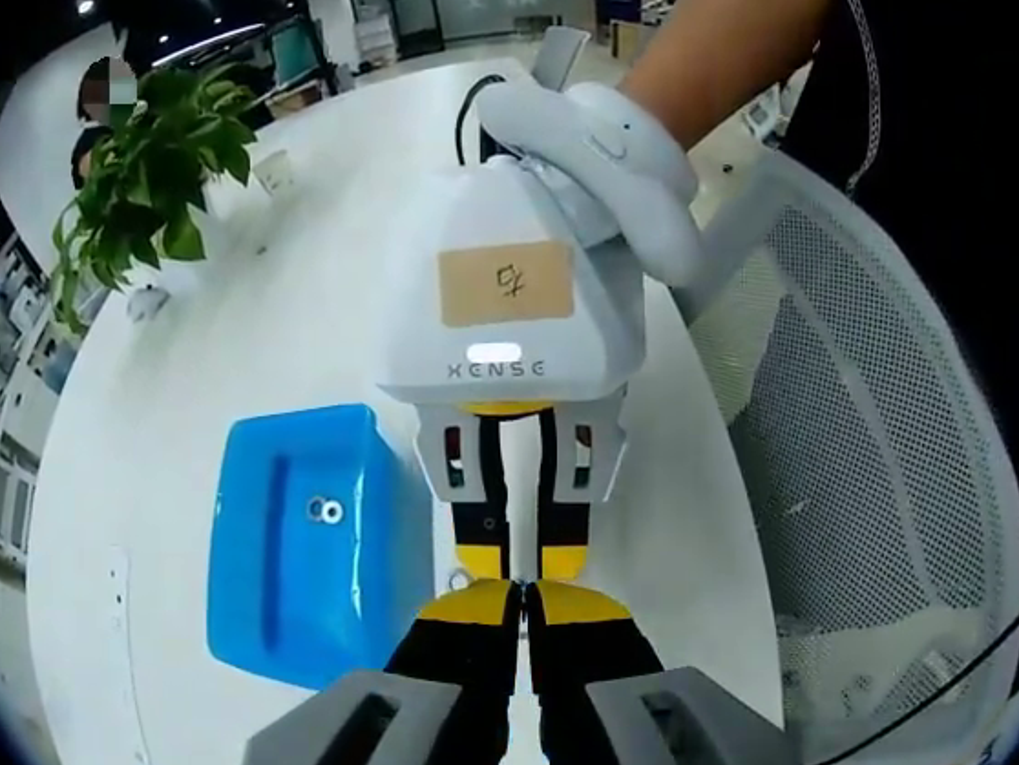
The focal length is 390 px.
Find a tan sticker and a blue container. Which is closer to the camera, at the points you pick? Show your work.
Tan sticker: at (510, 282), depth ≈ 7.0 cm
Blue container: at (316, 597), depth ≈ 20.7 cm
Compare the depths: 7.0 < 20.7
Answer: tan sticker
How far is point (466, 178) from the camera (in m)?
0.071
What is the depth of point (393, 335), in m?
0.074
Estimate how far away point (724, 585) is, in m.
0.197
